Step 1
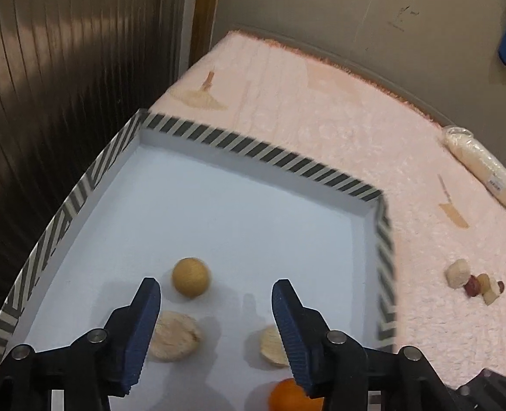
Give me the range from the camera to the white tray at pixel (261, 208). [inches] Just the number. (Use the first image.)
8.5
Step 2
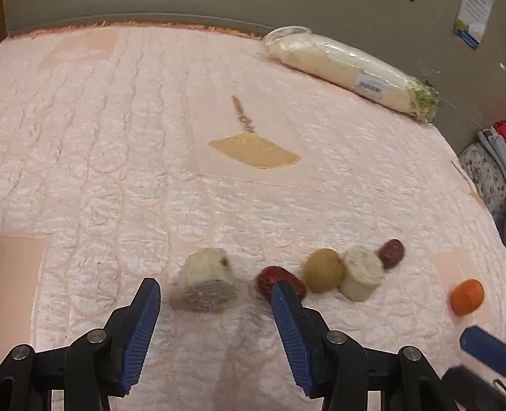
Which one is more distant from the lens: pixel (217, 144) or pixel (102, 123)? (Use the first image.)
pixel (102, 123)
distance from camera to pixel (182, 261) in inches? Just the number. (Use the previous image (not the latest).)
6.0
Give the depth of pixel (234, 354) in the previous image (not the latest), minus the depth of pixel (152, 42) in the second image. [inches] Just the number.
-6.8
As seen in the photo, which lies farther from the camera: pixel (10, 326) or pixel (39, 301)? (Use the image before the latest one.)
pixel (39, 301)
